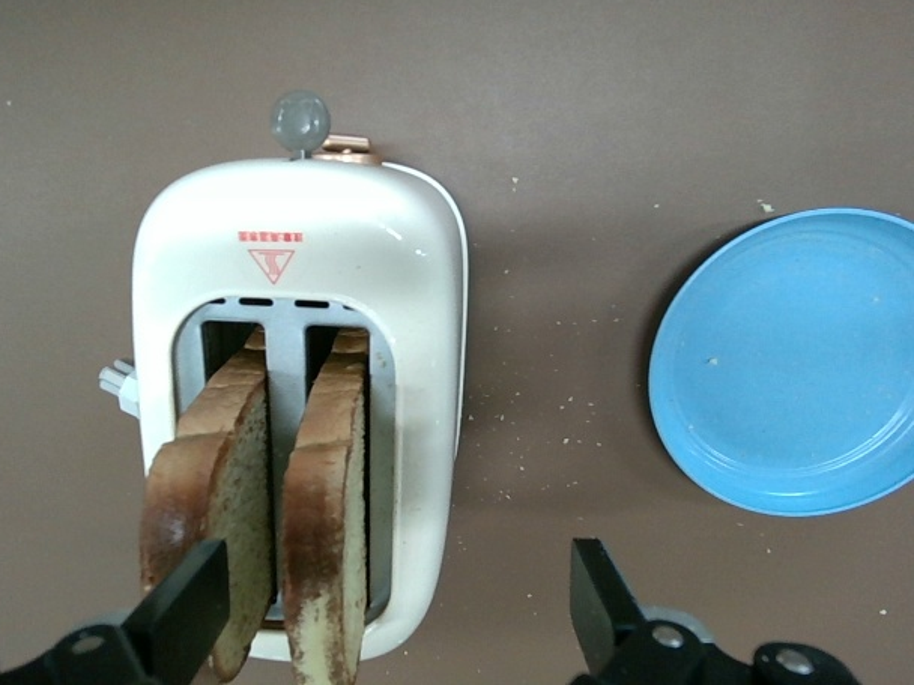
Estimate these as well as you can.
To shove the toaster toward the middle of the image, which side of it do you press on, left or right?
Answer:
Left
For someone behind the camera facing the same way, is the toaster on their right-hand side?
Answer:
No
